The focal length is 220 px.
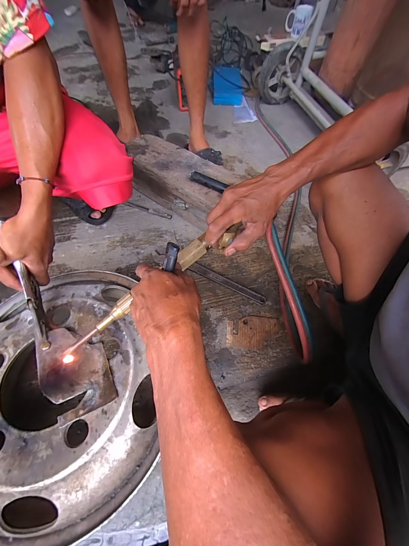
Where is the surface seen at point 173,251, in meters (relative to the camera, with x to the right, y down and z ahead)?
(-0.038, -0.027, 0.267)

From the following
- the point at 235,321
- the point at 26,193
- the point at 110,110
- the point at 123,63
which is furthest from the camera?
the point at 110,110

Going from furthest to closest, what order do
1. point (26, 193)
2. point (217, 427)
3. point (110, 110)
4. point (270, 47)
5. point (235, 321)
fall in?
1. point (270, 47)
2. point (110, 110)
3. point (235, 321)
4. point (26, 193)
5. point (217, 427)

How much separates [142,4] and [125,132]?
1.48m

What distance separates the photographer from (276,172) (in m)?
0.34

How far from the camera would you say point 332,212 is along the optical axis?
1.287ft

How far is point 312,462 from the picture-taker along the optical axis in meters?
0.19

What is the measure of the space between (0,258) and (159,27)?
232.3 cm

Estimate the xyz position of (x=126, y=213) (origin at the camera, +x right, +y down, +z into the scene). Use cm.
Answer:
(-29.2, -22.6, 81.9)

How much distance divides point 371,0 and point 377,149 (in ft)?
3.05

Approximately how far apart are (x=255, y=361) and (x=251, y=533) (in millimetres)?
483

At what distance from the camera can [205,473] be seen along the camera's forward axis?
0.445ft

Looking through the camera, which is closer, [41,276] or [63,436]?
[63,436]

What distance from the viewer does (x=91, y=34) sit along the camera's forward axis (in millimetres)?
686

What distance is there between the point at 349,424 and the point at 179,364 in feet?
0.71

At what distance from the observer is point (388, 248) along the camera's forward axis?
374 mm

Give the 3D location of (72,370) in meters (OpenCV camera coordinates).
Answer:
(-0.209, 0.155, 0.346)

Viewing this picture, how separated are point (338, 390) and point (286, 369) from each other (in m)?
0.24

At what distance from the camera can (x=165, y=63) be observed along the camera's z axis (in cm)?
131.2

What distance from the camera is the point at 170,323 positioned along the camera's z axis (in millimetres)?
202

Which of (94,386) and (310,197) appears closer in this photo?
(94,386)

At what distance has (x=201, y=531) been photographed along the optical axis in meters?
0.12

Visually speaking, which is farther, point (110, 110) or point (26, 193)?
point (110, 110)
